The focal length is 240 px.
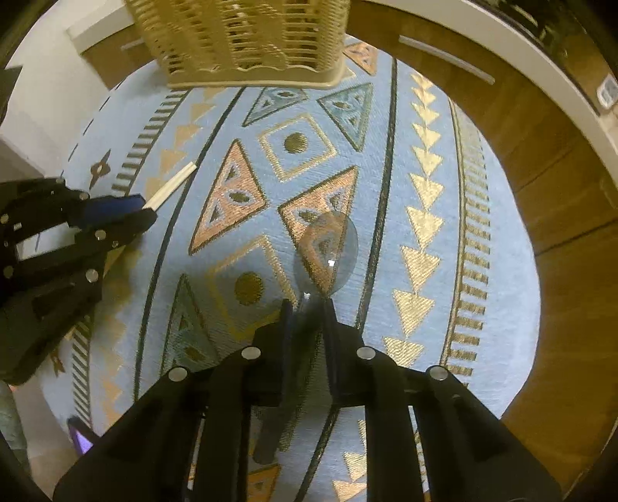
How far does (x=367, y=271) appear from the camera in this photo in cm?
13.6

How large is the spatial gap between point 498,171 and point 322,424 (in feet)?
0.795

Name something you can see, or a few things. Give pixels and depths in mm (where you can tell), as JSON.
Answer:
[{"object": "chopsticks", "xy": [171, 186], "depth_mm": 147}, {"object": "small lit screen", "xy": [79, 437]}, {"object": "shiny metal spoon", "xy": [326, 258], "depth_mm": 137}]

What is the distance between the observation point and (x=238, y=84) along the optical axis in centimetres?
17.0

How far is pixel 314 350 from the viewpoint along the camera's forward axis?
0.126 m

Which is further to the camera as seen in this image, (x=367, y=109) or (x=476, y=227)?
(x=367, y=109)

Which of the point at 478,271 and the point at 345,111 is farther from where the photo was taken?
the point at 345,111

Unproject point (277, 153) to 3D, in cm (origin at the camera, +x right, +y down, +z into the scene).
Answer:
(-2.1, -6.8, 15.4)

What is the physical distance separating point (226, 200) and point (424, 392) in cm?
14.9

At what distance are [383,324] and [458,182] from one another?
0.396 ft

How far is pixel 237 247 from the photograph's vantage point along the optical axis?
0.139m

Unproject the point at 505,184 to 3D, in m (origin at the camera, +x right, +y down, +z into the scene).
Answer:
(0.176, -0.061, 0.152)

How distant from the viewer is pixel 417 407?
64 mm

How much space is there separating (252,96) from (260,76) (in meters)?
0.021

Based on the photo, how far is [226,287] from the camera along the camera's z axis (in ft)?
0.439

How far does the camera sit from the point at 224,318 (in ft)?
0.425

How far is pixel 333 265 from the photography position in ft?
0.447
